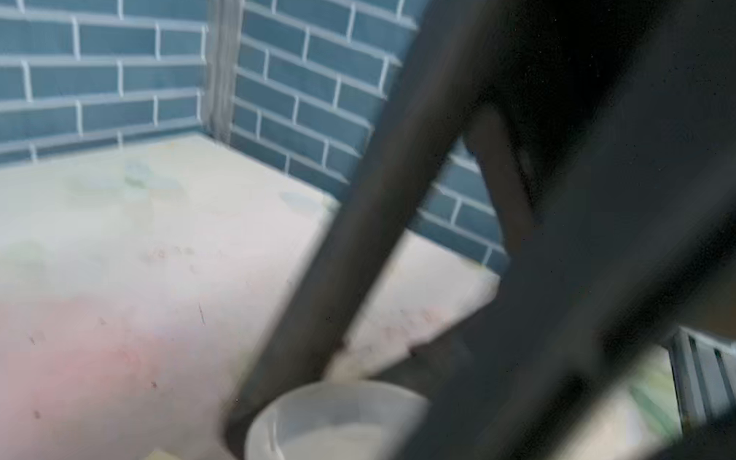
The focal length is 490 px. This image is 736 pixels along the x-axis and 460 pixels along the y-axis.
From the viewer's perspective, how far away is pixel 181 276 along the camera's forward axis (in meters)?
0.434

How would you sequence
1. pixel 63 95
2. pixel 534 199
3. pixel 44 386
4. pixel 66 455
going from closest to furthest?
1. pixel 534 199
2. pixel 66 455
3. pixel 44 386
4. pixel 63 95

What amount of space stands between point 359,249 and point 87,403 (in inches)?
11.51

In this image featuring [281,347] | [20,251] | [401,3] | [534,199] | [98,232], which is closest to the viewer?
[281,347]

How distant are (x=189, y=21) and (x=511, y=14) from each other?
74.5cm

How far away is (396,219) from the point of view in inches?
2.86

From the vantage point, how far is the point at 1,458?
0.773ft

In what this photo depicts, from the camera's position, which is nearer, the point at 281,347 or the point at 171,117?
the point at 281,347

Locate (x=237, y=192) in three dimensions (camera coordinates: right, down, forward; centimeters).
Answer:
(-16.6, -3.7, 62.3)

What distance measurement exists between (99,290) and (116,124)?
35.4 cm

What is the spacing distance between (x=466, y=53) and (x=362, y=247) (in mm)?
30

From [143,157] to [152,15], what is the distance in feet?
0.559

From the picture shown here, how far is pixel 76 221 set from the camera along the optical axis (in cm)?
46.5

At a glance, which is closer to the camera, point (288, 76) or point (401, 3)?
point (401, 3)

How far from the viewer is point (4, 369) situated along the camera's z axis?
11.39 inches

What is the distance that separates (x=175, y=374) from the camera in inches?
12.83

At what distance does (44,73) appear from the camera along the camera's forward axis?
56.5 centimetres

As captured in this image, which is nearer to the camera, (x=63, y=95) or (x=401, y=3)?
(x=63, y=95)

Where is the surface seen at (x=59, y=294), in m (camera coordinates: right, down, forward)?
(-0.241, 0.047, 0.366)

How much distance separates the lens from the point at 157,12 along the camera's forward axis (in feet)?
2.228

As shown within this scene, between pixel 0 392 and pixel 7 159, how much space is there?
1.195 feet

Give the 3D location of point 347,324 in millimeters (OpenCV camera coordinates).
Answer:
(-3, 13, 71)

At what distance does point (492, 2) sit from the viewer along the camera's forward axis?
0.078 m
